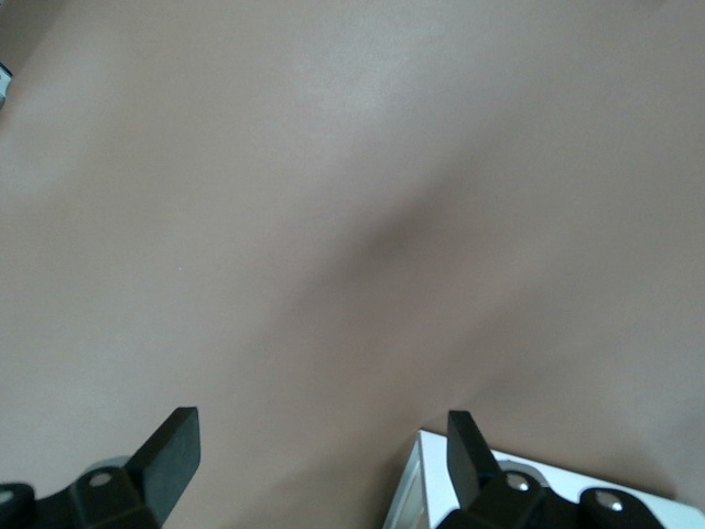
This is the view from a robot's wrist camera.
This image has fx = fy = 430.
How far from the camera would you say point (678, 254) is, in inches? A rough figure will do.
Its depth is about 17 in.
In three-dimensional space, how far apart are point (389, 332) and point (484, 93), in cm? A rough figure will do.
Around 26 cm.
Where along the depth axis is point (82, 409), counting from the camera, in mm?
About 535 mm from the camera.
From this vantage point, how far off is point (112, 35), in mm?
Depth: 397 mm.
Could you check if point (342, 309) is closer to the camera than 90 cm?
Yes.
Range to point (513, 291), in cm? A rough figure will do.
Roughly 45 cm from the viewpoint.
